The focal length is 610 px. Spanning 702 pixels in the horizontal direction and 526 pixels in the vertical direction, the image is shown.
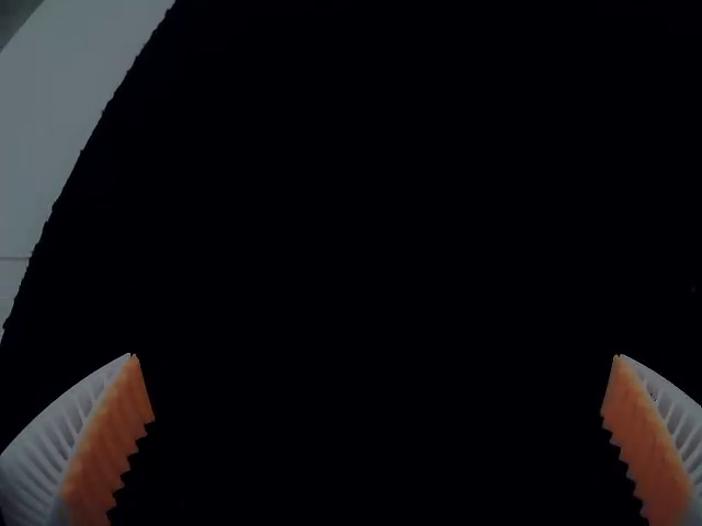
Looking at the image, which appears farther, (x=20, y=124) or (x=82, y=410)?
(x=20, y=124)

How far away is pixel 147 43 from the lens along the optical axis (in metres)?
0.373

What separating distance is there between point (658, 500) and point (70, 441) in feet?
0.363

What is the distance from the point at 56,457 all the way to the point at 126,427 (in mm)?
23

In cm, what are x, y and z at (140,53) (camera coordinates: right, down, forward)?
(-16.9, -15.5, 36.6)

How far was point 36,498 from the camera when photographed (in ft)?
0.263

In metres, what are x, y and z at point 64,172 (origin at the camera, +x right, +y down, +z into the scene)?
(-0.198, -0.063, 0.321)

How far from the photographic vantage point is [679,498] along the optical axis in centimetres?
8.7

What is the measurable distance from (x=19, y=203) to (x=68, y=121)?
0.075m

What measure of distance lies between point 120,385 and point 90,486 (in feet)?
0.079

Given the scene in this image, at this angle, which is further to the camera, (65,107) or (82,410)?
(65,107)

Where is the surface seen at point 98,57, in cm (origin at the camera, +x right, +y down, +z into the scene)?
(-22.3, -16.9, 39.4)

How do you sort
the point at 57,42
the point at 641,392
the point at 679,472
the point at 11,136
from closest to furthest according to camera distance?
1. the point at 679,472
2. the point at 641,392
3. the point at 11,136
4. the point at 57,42

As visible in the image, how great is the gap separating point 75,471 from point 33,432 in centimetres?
1.3

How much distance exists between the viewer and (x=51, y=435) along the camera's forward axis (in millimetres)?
93

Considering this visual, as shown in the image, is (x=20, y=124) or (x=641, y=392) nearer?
(x=641, y=392)

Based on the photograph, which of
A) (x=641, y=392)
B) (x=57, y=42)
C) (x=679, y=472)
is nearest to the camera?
(x=679, y=472)

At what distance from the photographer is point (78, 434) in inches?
3.77

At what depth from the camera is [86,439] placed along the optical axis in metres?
0.095

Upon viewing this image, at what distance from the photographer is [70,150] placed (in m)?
0.333

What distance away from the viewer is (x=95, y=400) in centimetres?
10.4

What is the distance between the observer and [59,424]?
9.6 cm

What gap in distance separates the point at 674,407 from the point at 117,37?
463mm
